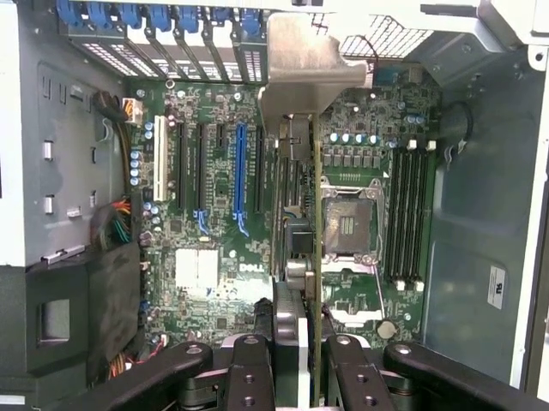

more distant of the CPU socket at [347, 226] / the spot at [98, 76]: the CPU socket at [347, 226]
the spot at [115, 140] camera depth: 33.5 cm
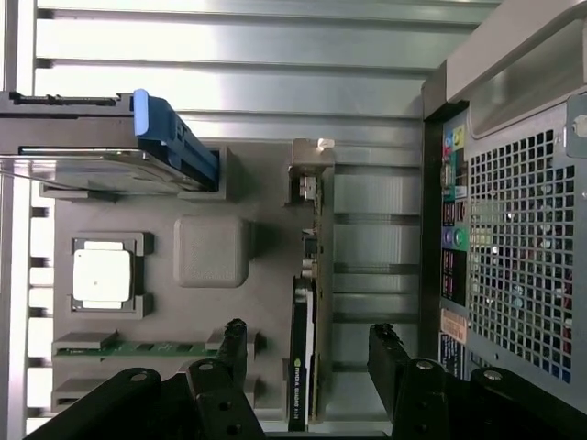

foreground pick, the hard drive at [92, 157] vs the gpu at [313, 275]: the hard drive
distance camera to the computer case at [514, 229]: 18.9 cm
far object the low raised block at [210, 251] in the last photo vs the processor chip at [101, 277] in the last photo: the processor chip
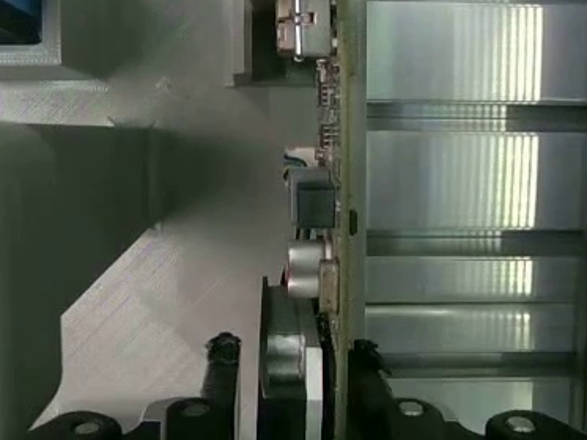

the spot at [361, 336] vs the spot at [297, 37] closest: the spot at [297, 37]
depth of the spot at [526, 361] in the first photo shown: 22.2 cm
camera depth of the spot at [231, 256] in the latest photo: 19.0 cm
